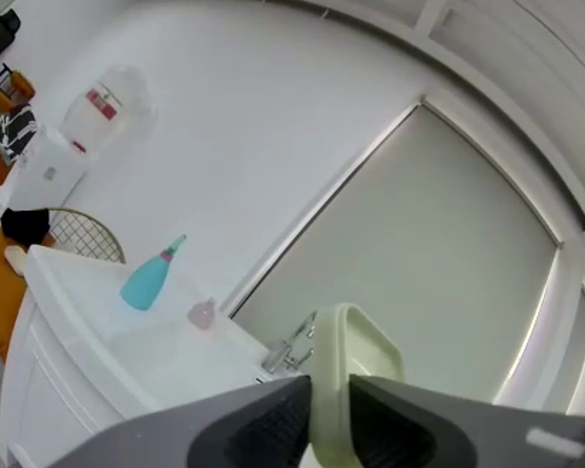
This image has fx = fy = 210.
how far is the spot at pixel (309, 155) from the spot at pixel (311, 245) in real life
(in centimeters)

38.0 centimeters

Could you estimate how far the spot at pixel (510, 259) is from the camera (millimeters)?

925 millimeters

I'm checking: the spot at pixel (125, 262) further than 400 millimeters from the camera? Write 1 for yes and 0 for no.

1

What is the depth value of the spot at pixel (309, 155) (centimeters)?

87.7 centimeters

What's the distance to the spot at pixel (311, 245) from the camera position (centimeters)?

95.0 centimeters

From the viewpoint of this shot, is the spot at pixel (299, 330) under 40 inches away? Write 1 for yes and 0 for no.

1

